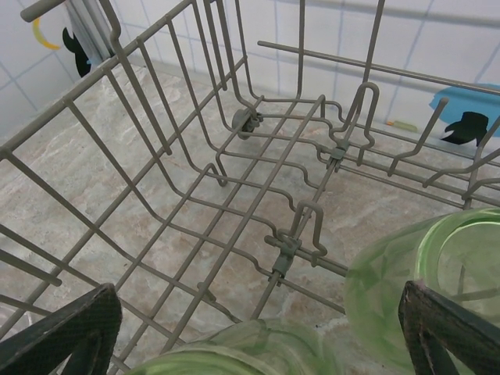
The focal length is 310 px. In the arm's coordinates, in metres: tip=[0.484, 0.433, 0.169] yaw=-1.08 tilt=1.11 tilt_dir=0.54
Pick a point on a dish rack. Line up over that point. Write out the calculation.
Dish rack: pixel (344, 148)
Where the gripper would land: (281, 367)
Error right in the image ≈ 0.068 m
Error up in the image ≈ 0.168 m
Image right, in the arm's axes = (cos(yaw), sin(yaw)) = (cos(-1.08), sin(-1.08)) = (0.471, -0.882)
Image up, in the arm's axes = (-sin(yaw), cos(yaw)) = (0.882, 0.471)
Move = error right × image right + error up × image up = 0.068 × (0.471, -0.882) + 0.168 × (0.882, 0.471) = (0.180, 0.019) m
Target = tip + move = (0.484, 0.433) + (0.180, 0.019) = (0.664, 0.452) m
Distance to move = √(0.180² + 0.019²) = 0.181 m
Already lined up (within 0.02 m)? 0.181 ≥ 0.02, so no
